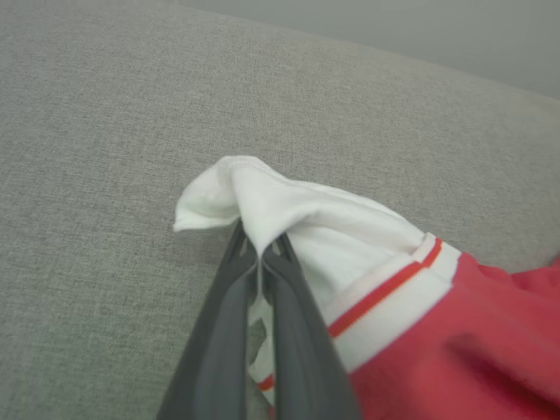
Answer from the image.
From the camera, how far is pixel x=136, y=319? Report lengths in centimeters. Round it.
11 cm
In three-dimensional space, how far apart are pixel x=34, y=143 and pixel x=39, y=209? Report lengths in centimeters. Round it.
5 cm
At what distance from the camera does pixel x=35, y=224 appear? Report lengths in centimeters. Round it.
12 cm
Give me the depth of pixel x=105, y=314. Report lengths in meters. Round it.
0.11 m
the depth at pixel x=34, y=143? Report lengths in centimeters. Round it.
14 cm
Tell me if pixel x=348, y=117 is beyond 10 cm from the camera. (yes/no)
Yes
